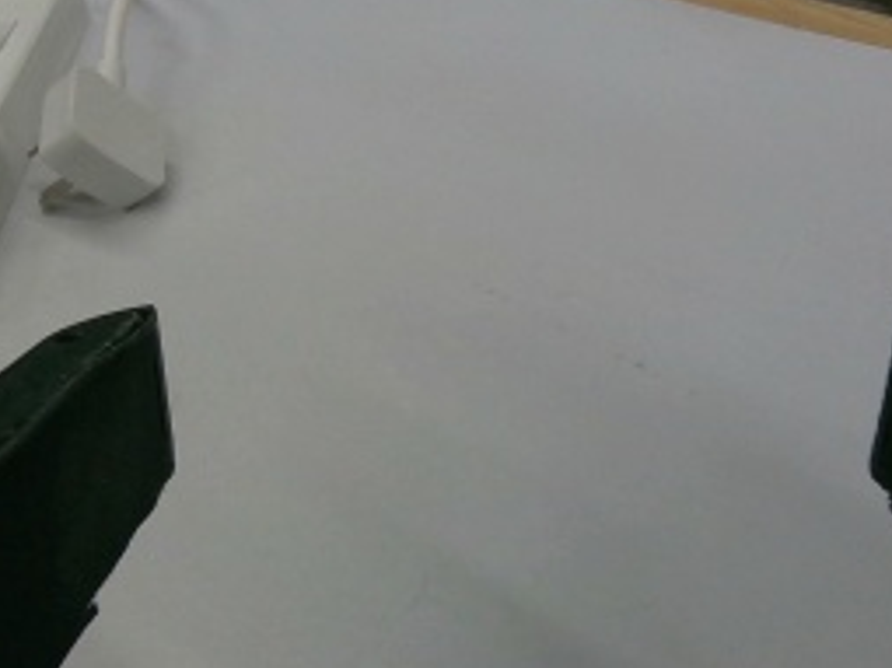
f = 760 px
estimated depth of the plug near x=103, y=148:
224 millimetres.
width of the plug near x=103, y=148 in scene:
39 millimetres.
